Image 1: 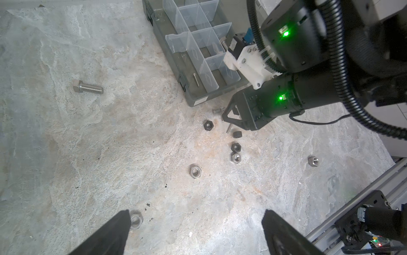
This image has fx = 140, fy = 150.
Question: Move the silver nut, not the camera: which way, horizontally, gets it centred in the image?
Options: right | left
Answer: right

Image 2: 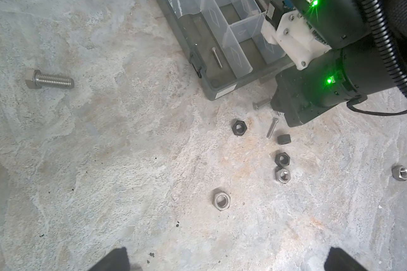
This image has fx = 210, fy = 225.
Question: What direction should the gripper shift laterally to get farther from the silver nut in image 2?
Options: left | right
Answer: left

